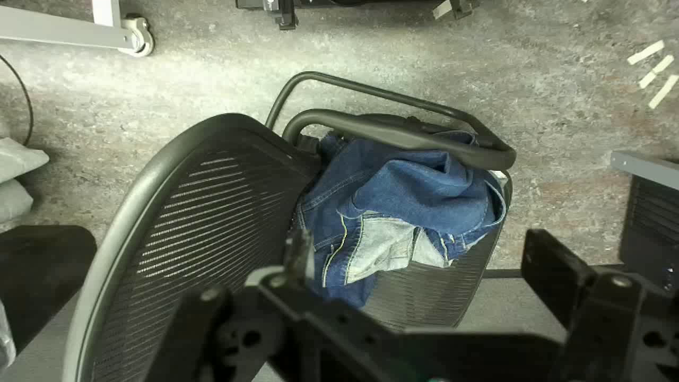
Q1. Which is nearer in depth, the backrest at (x=223, y=212) or pixel (x=426, y=288)?
A1. the backrest at (x=223, y=212)

Q2. Please verify whether the lens is less than 20 cm from pixel (x=491, y=163). (Y/N)
A2. N

Q3. Determine the distance from the denim jacket at (x=418, y=185) to pixel (x=426, y=288).
A3. approximately 51.3 cm

Q4. Can you tell if the denim jacket at (x=418, y=185) is more than 100 cm away from the camera? (Y/N)
A4. N

Q5. How far is pixel (x=419, y=60) from me, looking through this camera?
A5. approximately 116.0 cm

Q6. Say which is nearer to the lens: pixel (x=494, y=257) or pixel (x=227, y=54).
A6. pixel (x=227, y=54)

